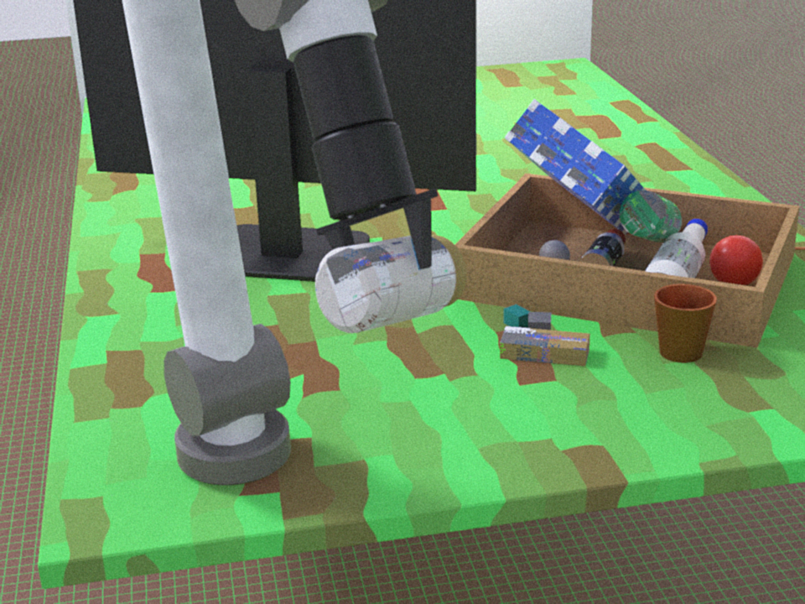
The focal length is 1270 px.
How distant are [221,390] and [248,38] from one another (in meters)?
0.63

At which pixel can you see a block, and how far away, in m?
(516, 316), 1.605 m

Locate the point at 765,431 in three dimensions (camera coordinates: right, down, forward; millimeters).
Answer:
(393, 140, 1378)

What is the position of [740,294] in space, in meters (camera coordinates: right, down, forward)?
(0.407, -0.010, 1.532)

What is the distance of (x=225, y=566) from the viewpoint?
224.2cm

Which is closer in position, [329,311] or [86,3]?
[329,311]

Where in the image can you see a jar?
[650,216]

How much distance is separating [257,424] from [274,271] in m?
0.48

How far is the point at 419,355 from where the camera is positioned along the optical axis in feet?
5.11

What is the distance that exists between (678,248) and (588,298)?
0.505 ft

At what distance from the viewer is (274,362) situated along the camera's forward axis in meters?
1.30

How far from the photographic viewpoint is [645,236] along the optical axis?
5.406 ft

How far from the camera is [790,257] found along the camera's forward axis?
1.75m

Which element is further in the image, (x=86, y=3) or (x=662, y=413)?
(x=86, y=3)

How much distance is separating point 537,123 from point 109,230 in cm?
69.8

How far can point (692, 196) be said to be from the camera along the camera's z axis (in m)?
1.81

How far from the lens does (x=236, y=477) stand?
1.30m

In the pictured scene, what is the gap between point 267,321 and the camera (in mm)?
1653

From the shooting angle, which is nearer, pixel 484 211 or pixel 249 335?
pixel 249 335
